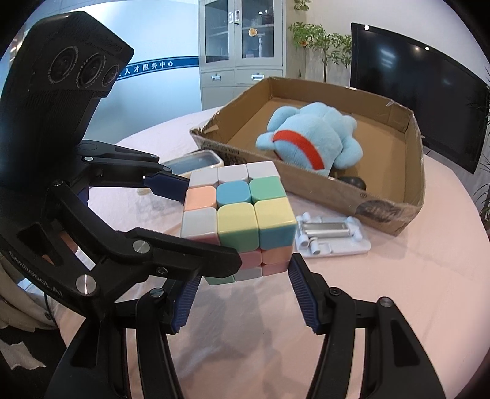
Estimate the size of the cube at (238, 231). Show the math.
True span ≈ 2.5 cm
Edge pixels: (234, 203), (241, 252)
Span in the image = sqrt((241 - 234)^2 + (252 - 203)^2) = 49 px
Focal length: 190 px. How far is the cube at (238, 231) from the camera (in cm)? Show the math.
Distance = focal length * true span / span in the image = 190 * 2.5 / 49 = 9.7 cm
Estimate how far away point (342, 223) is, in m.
0.222
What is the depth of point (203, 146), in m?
0.331
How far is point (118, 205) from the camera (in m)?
0.292
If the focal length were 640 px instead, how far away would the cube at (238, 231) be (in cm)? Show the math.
Distance = focal length * true span / span in the image = 640 * 2.5 / 49 = 32.7 cm
